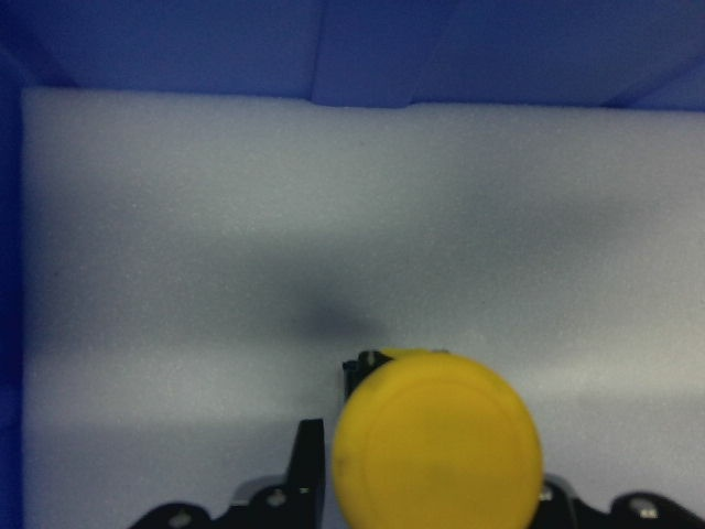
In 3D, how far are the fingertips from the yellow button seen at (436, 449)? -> 5.4 centimeters.
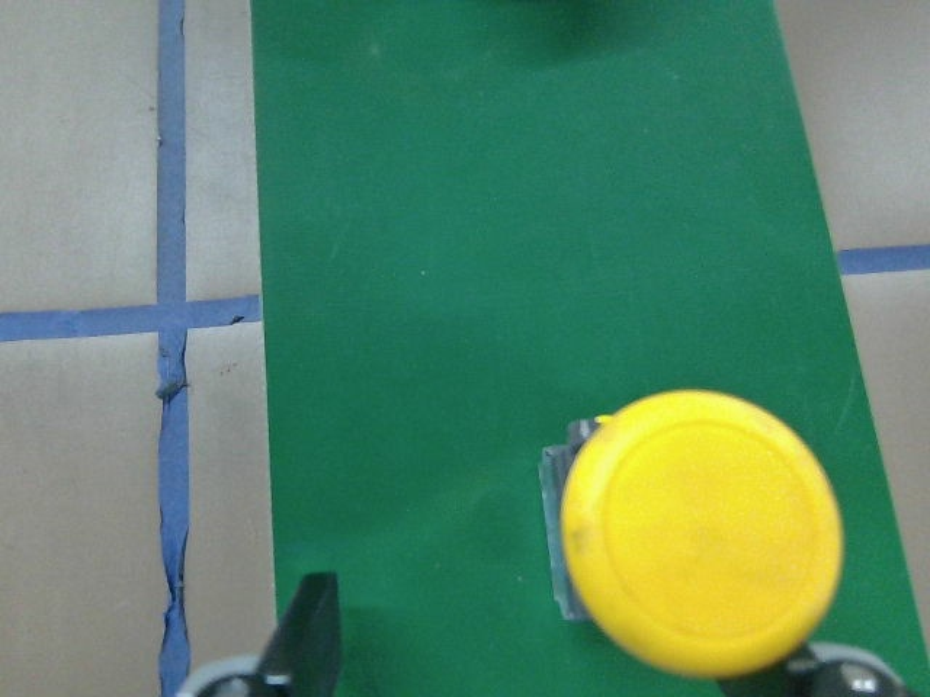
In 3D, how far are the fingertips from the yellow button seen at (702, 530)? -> 6.1 centimeters.
